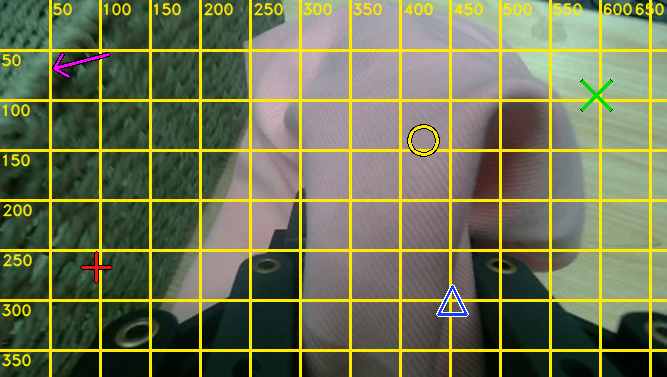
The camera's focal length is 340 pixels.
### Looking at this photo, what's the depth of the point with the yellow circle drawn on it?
6.6 cm

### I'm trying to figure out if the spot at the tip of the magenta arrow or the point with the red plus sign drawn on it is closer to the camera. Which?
the spot at the tip of the magenta arrow

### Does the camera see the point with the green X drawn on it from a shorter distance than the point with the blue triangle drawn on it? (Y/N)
N

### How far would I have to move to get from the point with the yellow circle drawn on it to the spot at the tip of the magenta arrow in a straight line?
9.4 cm

